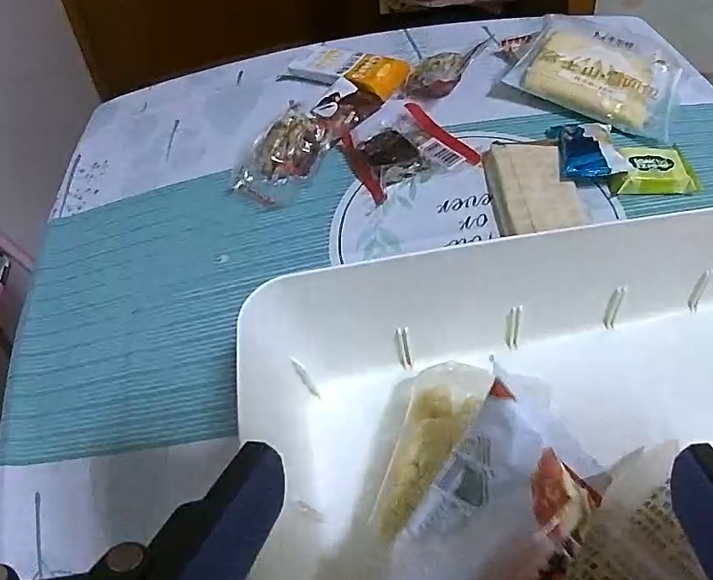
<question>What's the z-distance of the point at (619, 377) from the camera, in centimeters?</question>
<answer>26.4 centimeters</answer>
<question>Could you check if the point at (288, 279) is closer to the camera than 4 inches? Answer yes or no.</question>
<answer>No</answer>
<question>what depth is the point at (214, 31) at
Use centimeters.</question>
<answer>144.2 centimeters</answer>
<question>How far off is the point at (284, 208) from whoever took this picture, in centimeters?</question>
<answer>39.0 centimeters</answer>
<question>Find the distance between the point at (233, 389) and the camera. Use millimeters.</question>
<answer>307 millimeters</answer>
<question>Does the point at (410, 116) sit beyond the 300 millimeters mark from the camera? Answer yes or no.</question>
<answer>Yes</answer>
